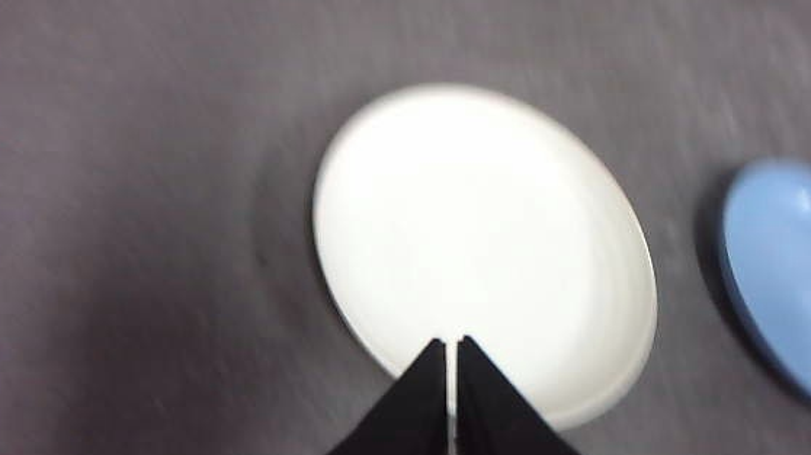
In this picture, the white plate at (x=484, y=249) is left of the gripper or right? Format: JSON
Answer:
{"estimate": "right"}
how far do I still have to push forward to be even with the white plate at (x=484, y=249)
Give it in centimetres. Format: JSON
Answer:
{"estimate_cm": 24.0}
